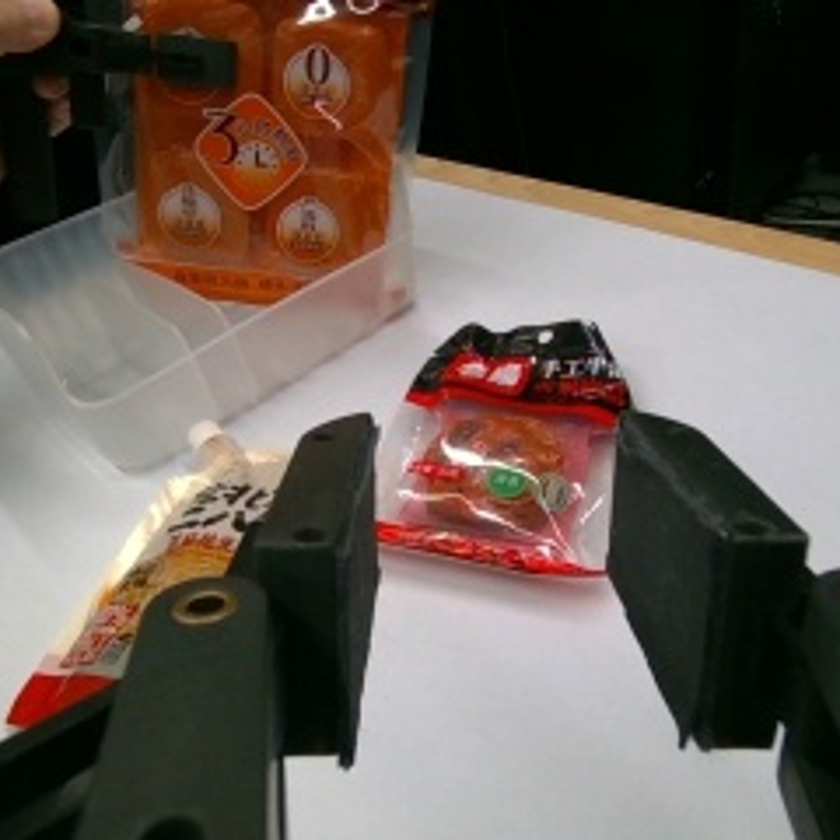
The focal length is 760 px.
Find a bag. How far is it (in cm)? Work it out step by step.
Position in the image: (260, 131)
Opposite edges: (132, 143), (412, 155)
Span in the image = √((412 − 132)² + (155 − 143)²) = 280 px
Actual span ≈ 16.1 cm
Depth = focal length × actual span / span in the image = 760 × 16.1 / 280 = 43.7 cm
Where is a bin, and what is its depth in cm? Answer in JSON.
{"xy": [113, 341], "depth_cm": 48.3}
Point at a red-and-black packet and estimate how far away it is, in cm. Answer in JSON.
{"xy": [505, 460], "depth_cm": 32.2}
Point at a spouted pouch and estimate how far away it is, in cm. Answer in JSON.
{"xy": [159, 565], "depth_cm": 32.1}
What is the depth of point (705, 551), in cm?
7.4
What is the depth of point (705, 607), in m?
0.075
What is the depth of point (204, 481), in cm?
36.3
